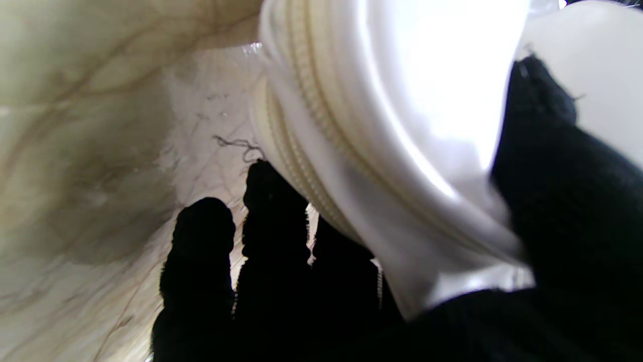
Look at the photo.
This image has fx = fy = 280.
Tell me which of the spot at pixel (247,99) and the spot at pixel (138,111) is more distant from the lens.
spot at pixel (247,99)

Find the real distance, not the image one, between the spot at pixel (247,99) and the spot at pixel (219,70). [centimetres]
2.1

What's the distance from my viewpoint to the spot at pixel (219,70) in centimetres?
8.5

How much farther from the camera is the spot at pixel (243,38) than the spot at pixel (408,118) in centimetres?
2.4

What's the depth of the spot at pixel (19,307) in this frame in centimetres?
6.5

